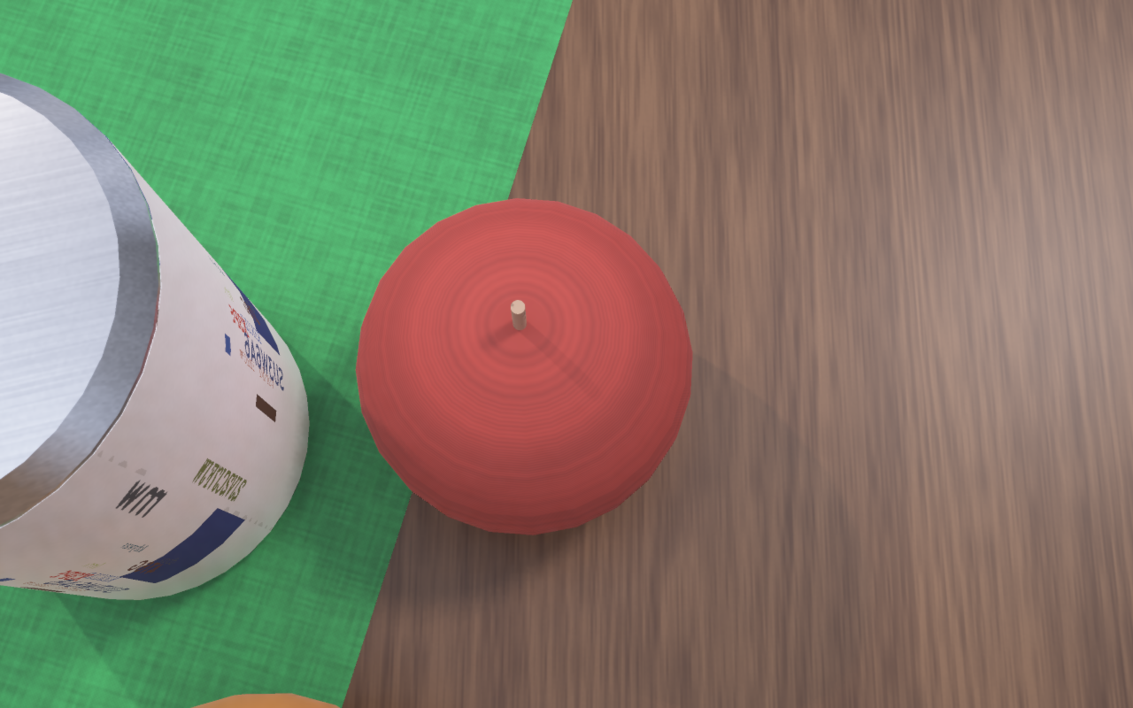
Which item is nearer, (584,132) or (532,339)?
(532,339)

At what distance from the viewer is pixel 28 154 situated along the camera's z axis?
0.165m

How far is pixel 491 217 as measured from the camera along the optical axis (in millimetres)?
221

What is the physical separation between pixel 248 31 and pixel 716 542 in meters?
0.173

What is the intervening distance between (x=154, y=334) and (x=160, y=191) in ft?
0.428

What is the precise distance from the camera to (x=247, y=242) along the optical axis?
10.94 inches

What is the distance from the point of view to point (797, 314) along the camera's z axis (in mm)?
274

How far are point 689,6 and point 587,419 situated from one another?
0.136m

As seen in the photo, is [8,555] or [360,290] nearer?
[8,555]

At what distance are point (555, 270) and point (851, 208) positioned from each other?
0.334 ft

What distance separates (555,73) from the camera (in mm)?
290

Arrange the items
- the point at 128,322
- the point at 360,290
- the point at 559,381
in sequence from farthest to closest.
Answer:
the point at 360,290 → the point at 559,381 → the point at 128,322

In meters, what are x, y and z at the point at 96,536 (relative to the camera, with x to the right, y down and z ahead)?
(-0.074, 0.029, 0.182)

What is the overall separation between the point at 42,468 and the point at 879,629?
179 millimetres

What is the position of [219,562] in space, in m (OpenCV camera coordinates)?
(-0.073, 0.044, 0.243)

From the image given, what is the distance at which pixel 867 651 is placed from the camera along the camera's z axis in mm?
254

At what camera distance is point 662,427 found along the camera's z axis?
8.67 inches

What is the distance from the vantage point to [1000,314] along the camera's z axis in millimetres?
274

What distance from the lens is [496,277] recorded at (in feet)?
0.691

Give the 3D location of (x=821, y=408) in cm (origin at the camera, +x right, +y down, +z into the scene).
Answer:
(6.0, 1.3, 26.8)

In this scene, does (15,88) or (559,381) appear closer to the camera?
(15,88)

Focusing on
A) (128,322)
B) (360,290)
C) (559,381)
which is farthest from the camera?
(360,290)

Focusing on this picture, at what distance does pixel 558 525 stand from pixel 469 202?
93 millimetres
